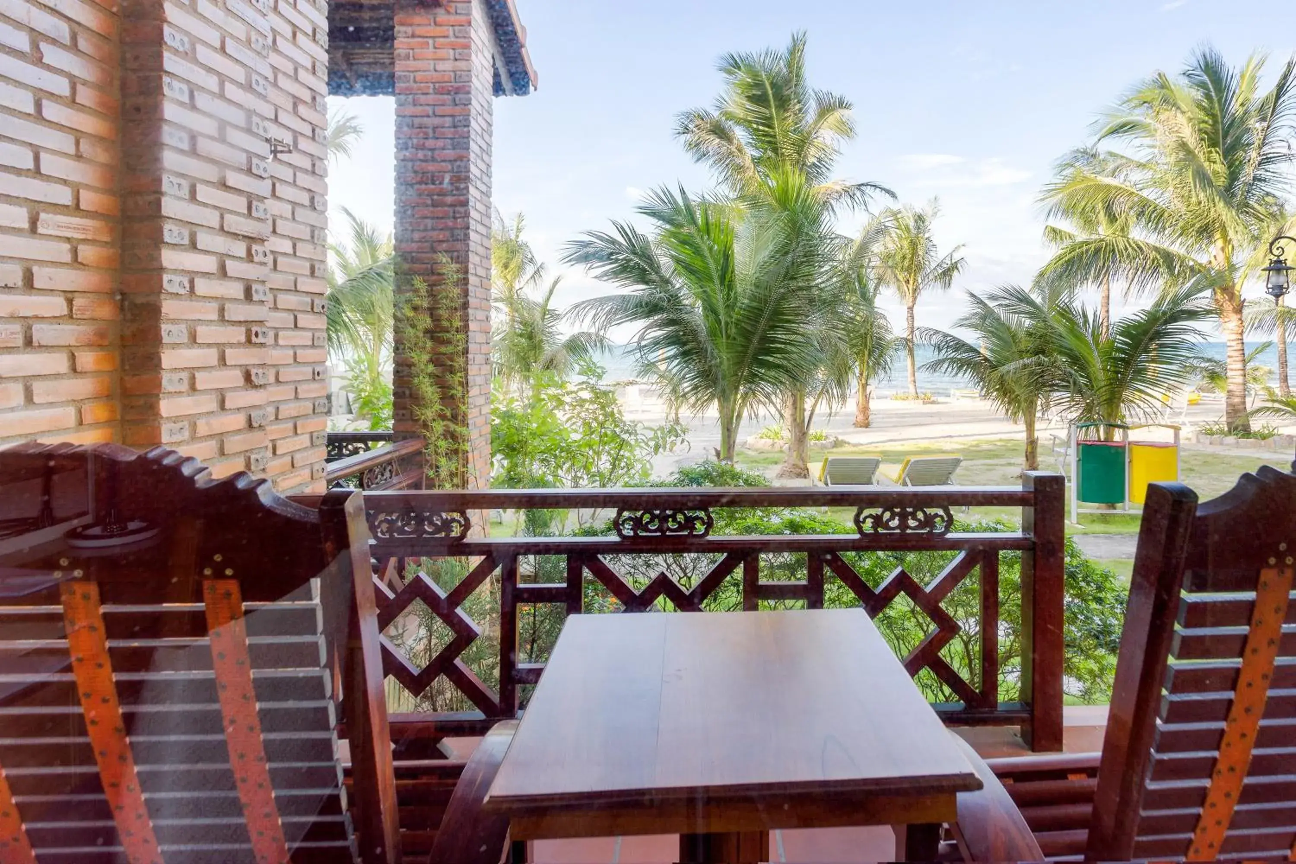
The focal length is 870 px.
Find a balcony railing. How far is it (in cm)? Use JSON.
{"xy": [718, 575], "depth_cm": 226.5}
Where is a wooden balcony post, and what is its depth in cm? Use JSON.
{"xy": [1042, 609], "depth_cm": 225.3}
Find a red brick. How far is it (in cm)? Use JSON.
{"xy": [71, 280], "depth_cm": 178.9}
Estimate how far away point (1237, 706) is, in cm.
119.0
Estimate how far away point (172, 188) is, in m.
1.956
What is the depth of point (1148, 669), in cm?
119.2
